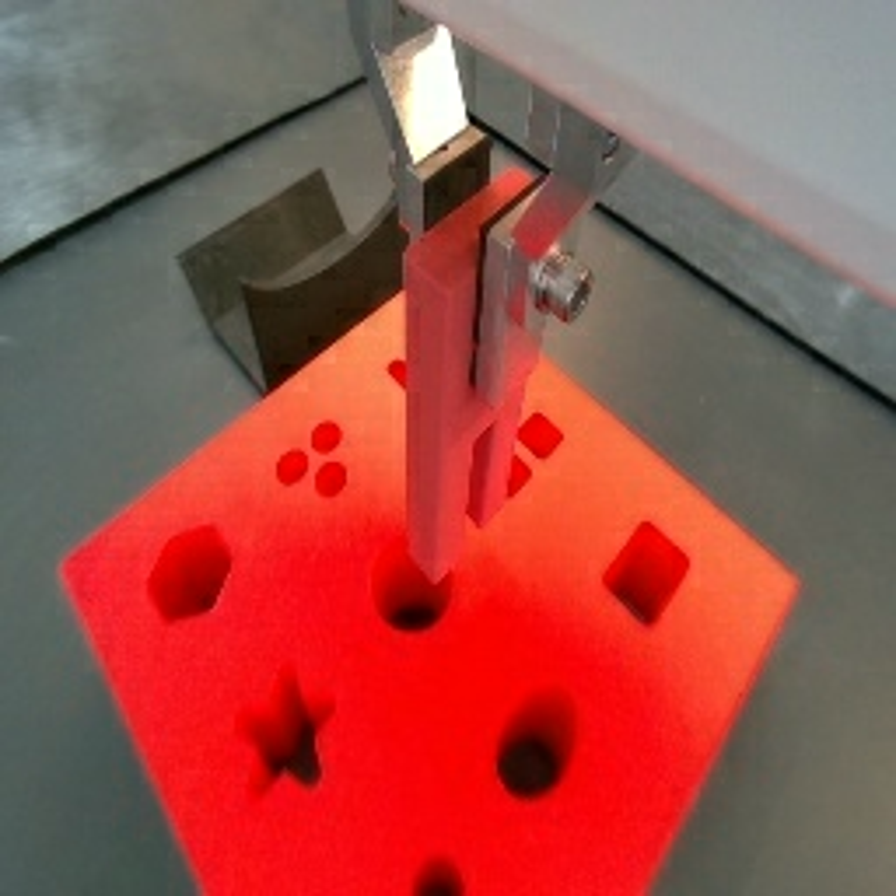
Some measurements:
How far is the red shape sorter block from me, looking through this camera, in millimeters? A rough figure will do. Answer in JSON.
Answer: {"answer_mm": 213}
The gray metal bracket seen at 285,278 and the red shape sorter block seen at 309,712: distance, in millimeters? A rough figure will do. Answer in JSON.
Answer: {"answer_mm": 262}
